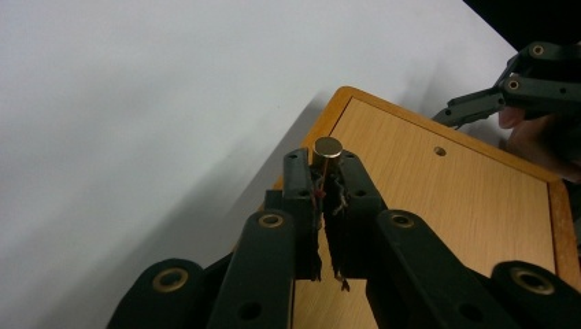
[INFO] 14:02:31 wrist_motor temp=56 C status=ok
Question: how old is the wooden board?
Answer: Can't tell its age from the photo.

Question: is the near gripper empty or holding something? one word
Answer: Holding

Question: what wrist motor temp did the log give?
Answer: 56 C

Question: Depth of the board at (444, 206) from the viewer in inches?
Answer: That's 4.6 inches.

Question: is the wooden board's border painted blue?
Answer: No, the border is an orange-brown wood colour.

